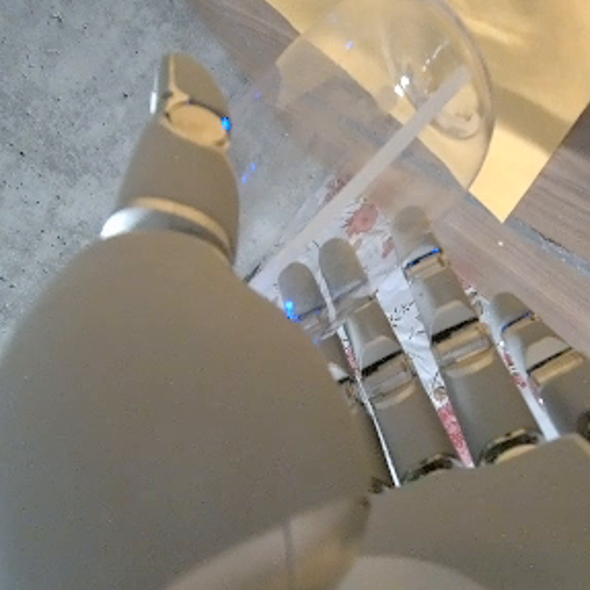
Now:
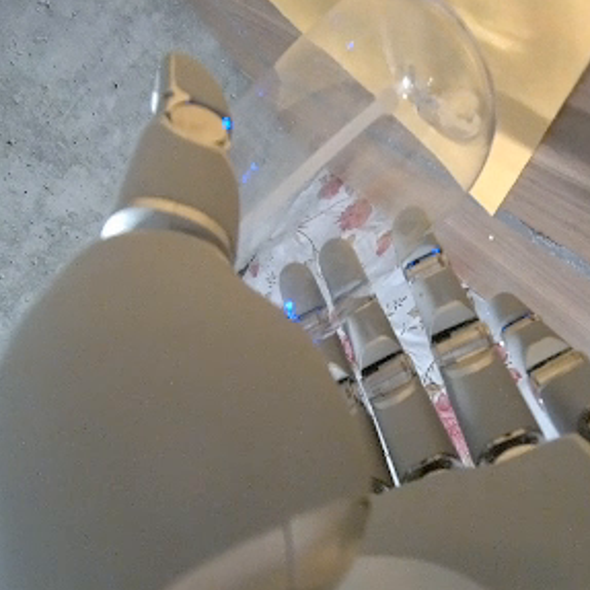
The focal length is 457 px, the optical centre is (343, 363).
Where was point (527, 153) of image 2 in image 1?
[540, 162]
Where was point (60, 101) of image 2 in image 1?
[71, 112]
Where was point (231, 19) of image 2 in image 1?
[240, 30]
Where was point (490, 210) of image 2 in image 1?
[500, 217]
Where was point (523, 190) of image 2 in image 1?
[534, 198]
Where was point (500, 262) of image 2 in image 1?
[509, 267]
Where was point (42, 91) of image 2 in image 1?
[53, 102]
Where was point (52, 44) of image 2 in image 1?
[63, 56]
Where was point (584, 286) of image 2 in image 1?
out of view
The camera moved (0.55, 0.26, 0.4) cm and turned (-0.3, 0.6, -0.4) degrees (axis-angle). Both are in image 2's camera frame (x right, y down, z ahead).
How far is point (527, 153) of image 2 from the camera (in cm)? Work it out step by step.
In image 1: (540, 162)
Lens distortion: small, but non-square pixels can throw off triangulation
Estimated depth ≈ 20.4 cm
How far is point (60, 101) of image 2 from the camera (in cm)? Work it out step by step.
In image 1: (71, 112)
Lens distortion: small, but non-square pixels can throw off triangulation
Estimated depth ≈ 65.0 cm
